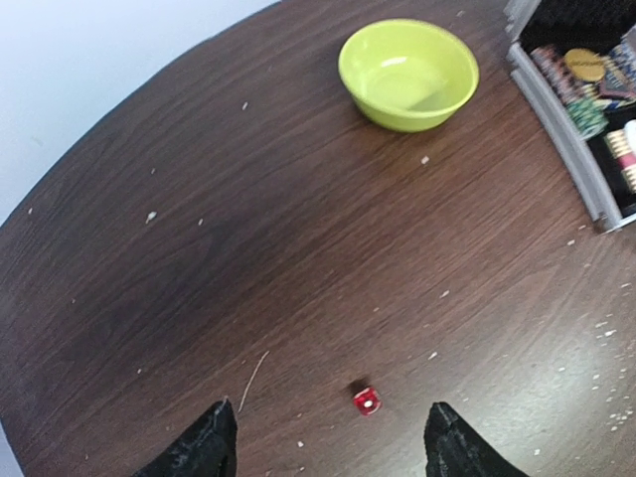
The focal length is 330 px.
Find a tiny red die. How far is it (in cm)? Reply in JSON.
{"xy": [368, 401], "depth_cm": 22.1}
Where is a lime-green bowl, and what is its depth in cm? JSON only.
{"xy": [409, 74], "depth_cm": 28.0}
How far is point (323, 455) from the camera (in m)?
0.223
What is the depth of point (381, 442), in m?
0.221
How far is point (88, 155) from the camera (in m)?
0.314
